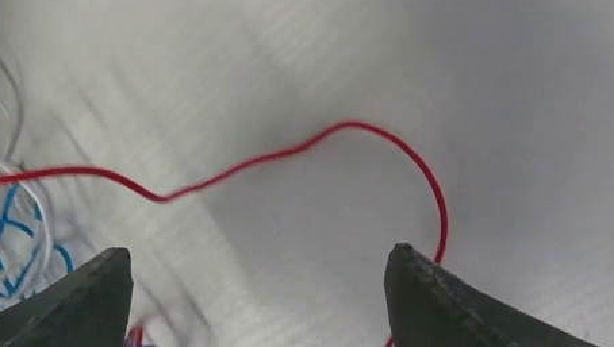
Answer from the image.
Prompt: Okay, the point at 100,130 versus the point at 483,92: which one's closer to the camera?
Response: The point at 483,92

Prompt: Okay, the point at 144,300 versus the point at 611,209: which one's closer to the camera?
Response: The point at 611,209

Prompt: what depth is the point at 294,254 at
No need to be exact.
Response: 17 cm

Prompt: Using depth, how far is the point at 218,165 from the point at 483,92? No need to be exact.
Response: 8 cm

